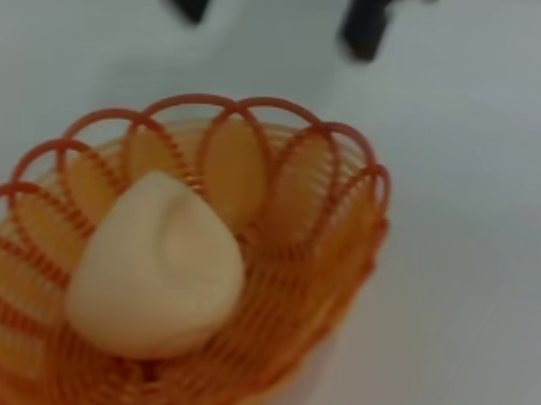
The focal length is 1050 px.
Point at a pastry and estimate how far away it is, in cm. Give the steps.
Location: (158, 272)
Edge pixels: (90, 342), (217, 215)
Apparent span = sqrt((217 - 90)^2 + (342 - 215)^2) = 180 px
True span ≈ 6.0 cm
Distance = focal length * true span / apparent span = 1050 * 6.0 / 180 = 35.0 cm
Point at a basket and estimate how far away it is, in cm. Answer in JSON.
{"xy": [14, 404], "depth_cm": 30.4}
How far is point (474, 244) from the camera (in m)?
0.418
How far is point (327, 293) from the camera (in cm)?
35.5
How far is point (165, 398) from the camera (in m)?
0.337
